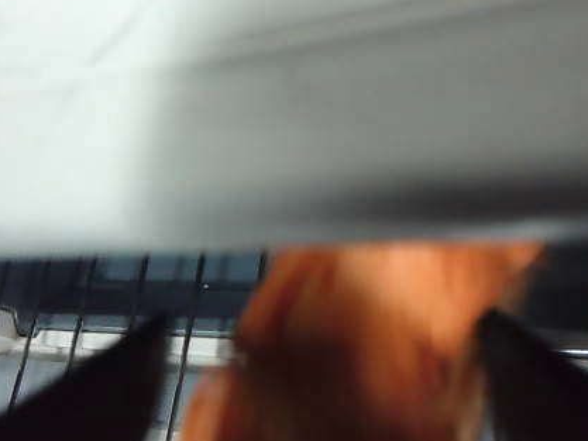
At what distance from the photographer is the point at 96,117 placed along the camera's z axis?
2.62 inches

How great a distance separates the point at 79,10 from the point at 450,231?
42 mm

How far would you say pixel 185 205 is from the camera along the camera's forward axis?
2.65 inches

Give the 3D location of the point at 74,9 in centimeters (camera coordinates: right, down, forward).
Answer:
(-2.2, -2.1, 6.3)

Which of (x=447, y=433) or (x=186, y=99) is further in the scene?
(x=447, y=433)

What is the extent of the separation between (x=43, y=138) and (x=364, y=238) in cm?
3.7

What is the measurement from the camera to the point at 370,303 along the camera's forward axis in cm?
11.4

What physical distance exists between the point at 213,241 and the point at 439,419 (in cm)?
6.9

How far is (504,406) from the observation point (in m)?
0.108

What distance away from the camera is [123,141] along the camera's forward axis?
2.63 inches

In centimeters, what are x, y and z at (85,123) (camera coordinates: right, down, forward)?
(-2.2, -1.0, 6.7)

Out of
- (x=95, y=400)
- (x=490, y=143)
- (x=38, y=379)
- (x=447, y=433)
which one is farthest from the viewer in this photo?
(x=38, y=379)

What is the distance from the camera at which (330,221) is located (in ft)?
0.205

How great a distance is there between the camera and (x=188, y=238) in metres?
0.069

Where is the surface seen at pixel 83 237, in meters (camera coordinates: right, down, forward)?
(-0.024, 0.002, 0.074)

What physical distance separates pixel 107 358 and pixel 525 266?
0.083m

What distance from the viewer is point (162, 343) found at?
120 mm

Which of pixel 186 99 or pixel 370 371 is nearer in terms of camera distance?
pixel 186 99

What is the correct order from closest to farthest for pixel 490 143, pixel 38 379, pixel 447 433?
pixel 490 143
pixel 447 433
pixel 38 379

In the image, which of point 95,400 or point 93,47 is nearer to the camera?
point 93,47

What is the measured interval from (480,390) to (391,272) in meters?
0.030

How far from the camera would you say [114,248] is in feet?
0.243
